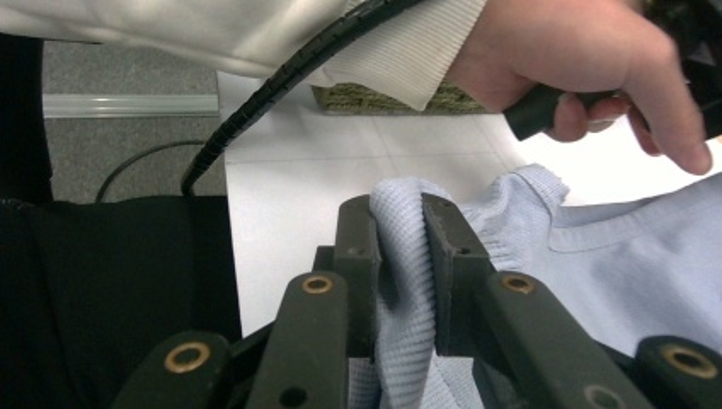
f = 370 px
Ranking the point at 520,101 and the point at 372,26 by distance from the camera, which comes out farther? point at 520,101
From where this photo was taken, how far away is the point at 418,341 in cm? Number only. 8.1
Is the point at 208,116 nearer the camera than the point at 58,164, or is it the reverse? point at 58,164
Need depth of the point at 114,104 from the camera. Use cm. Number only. 108.6
